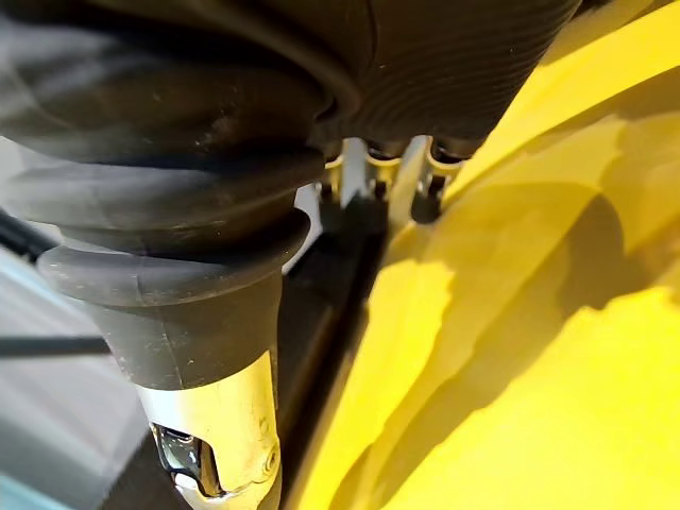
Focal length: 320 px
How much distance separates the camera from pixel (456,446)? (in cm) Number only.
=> 10.4
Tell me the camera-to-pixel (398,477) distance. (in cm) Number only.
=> 11.0
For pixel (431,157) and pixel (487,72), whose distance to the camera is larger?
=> pixel (431,157)
